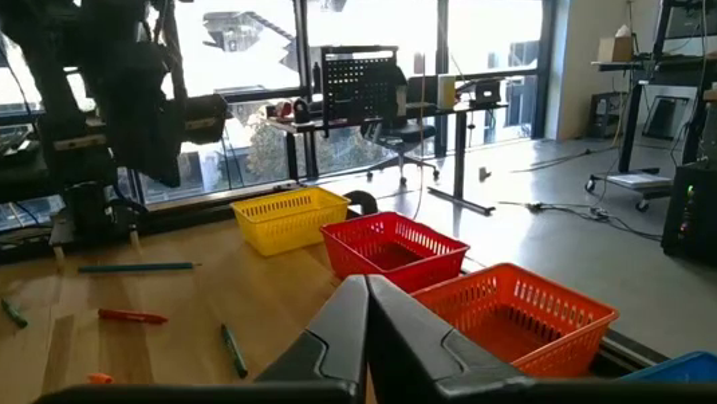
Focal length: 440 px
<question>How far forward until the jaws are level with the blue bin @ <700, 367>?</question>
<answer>Around 15.2cm</answer>
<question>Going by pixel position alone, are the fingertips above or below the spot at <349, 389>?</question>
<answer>Above</answer>
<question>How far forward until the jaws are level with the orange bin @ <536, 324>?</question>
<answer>Around 23.5cm</answer>
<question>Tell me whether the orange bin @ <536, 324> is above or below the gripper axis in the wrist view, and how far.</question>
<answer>Down by 16.9cm</answer>
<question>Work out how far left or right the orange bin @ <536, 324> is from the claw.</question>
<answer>Right by 17.5cm</answer>
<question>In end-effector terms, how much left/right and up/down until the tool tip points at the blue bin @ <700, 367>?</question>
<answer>Right by 25.0cm and down by 14.9cm</answer>
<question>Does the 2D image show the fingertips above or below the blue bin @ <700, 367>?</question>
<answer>Above</answer>
